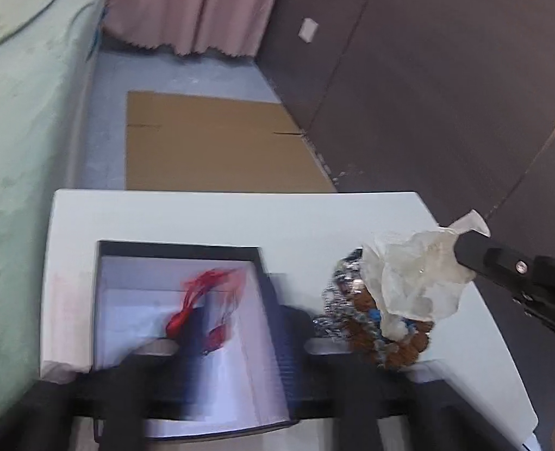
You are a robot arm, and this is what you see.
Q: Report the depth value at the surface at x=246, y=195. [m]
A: 0.335 m from the camera.
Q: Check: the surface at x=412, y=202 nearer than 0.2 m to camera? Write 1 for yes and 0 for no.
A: 0
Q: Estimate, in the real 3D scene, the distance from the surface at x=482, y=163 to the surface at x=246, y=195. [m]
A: Looks like 0.618 m.
